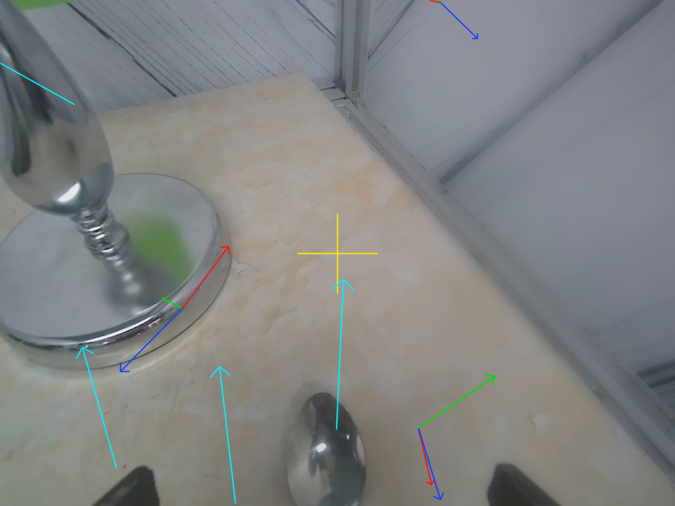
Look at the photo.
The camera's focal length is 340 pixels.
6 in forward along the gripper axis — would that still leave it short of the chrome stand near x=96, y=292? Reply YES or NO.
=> NO
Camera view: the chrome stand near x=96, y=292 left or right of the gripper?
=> left
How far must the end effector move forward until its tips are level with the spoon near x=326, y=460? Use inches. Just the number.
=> 1.5
